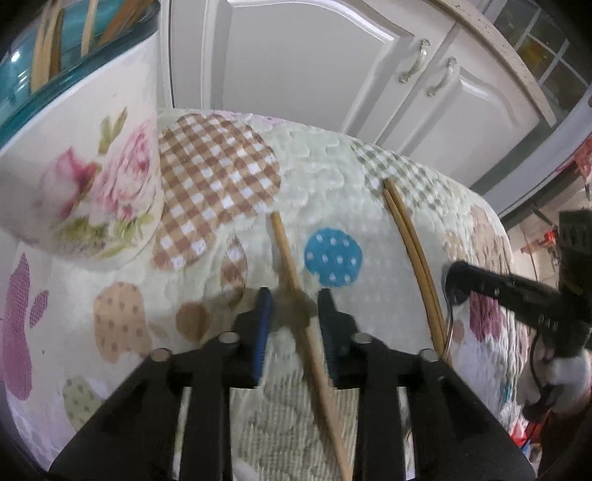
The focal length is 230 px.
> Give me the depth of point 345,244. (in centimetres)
15.5
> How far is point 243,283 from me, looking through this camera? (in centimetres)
12.8
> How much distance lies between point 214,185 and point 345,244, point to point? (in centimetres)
10.1
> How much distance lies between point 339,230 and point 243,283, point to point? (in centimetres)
7.6
